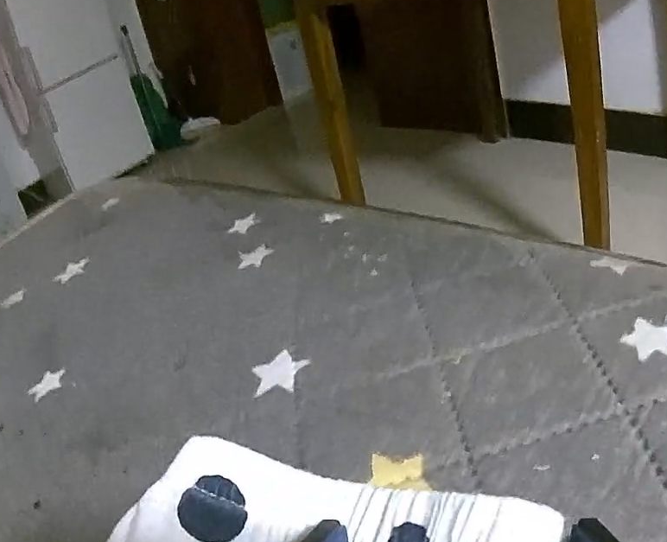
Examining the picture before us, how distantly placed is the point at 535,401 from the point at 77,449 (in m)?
0.19

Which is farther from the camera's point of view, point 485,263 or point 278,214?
point 278,214

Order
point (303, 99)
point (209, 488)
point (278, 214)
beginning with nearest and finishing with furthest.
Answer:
point (209, 488)
point (278, 214)
point (303, 99)

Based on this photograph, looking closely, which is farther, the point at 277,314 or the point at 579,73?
the point at 579,73

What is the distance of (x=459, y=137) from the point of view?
2313mm

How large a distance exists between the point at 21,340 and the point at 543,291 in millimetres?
308

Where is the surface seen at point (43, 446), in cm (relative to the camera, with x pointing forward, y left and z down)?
(26.8, 13.7, 7.4)

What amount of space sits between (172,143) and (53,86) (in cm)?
75.3

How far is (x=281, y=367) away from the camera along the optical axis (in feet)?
0.86

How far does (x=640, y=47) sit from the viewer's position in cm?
169.2

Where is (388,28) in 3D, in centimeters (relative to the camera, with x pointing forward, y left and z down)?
(232.2, -17.4, -92.4)

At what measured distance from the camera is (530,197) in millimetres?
1760

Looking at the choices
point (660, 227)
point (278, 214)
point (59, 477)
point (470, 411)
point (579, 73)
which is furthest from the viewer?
point (660, 227)

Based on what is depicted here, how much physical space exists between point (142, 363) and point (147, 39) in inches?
139.13

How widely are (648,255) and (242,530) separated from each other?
1.45 metres

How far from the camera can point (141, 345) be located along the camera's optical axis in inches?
12.36

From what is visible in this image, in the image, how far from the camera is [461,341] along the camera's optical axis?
245 mm

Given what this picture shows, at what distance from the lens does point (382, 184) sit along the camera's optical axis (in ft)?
6.92

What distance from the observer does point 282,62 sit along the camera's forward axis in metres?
3.42

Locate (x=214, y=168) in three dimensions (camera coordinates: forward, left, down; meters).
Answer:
(2.793, 0.530, -0.455)

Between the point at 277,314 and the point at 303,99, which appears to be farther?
the point at 303,99

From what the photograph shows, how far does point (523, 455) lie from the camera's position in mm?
188

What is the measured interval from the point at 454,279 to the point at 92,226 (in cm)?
34.4
